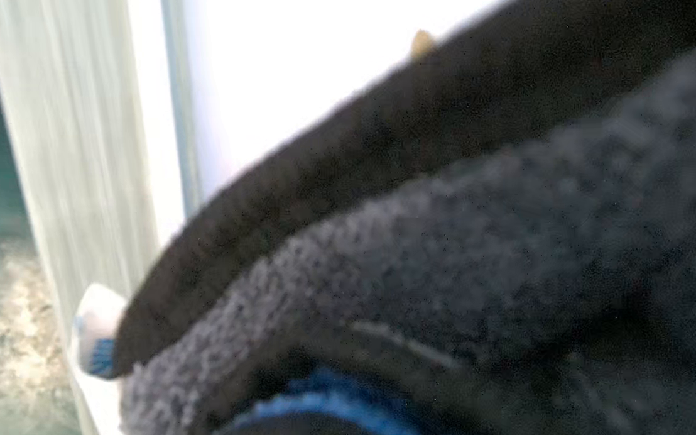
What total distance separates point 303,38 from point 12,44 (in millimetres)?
50

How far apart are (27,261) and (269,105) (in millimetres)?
56

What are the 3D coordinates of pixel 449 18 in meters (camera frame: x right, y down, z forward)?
(0.018, -0.034, 0.088)

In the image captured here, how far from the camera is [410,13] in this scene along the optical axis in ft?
0.285

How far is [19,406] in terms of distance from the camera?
8.0cm

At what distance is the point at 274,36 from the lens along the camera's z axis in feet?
0.269

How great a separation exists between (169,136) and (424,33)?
0.052 meters

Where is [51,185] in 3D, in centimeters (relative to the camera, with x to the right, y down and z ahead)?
(-5.4, -0.6, 7.0)

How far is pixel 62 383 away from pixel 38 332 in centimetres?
1.3

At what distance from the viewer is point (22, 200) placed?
7.1 cm

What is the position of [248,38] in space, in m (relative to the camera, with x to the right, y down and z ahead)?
(-0.019, -0.031, 0.080)

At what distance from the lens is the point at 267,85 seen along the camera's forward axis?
3.28 inches

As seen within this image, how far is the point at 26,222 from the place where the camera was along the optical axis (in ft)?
0.237

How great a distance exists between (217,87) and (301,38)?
0.060ft

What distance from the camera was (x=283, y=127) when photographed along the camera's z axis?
84mm

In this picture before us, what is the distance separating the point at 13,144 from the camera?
2.61 inches

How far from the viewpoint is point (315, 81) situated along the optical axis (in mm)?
86
